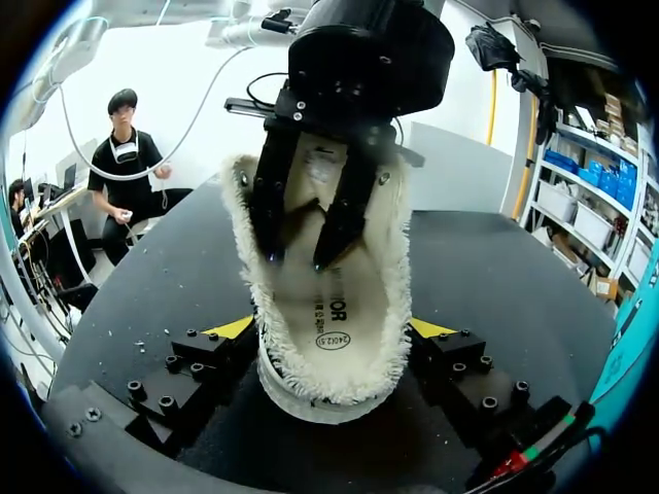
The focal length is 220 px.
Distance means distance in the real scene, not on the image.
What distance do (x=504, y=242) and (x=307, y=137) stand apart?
1.073 ft

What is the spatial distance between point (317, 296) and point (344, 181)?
0.073 metres

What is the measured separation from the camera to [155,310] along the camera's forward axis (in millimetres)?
124

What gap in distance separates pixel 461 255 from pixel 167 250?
336 millimetres

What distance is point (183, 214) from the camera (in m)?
0.278

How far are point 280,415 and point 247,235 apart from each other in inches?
3.72

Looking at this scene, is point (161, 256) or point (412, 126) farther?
point (412, 126)

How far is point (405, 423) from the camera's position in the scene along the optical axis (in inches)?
3.04

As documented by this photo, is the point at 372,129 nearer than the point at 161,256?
Yes

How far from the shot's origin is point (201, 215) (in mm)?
275

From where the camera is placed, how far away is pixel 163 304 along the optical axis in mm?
130

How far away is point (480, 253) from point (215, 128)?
161.6 centimetres

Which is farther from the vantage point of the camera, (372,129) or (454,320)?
(454,320)

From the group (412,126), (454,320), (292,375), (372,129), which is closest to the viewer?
(292,375)

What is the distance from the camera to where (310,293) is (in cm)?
13.4

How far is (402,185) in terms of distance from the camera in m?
0.117

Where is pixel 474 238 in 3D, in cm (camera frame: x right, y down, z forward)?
(20.9, -0.8, 26.4)

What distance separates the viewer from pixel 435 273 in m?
0.191

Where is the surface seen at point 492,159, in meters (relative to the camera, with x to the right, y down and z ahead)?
(0.315, -0.163, 0.308)

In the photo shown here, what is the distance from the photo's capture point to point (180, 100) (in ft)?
3.396

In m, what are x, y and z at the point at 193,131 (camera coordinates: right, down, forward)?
(-0.978, -0.808, 1.187)

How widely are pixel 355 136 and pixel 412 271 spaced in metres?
0.134

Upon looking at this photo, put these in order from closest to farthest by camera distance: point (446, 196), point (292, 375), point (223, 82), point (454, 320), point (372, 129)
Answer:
1. point (292, 375)
2. point (372, 129)
3. point (454, 320)
4. point (446, 196)
5. point (223, 82)
